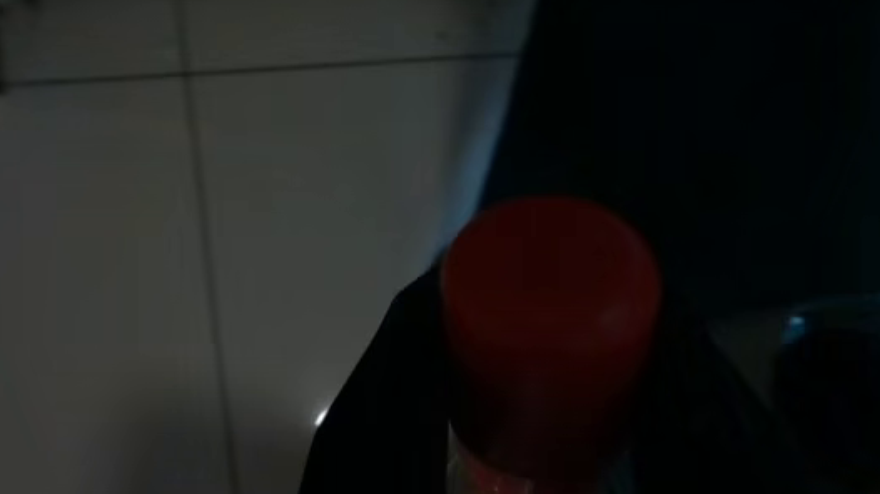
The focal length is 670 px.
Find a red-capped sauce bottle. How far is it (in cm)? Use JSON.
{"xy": [553, 286], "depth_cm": 7.2}
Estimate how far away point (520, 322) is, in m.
0.070
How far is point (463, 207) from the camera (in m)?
0.649
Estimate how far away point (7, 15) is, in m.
0.569
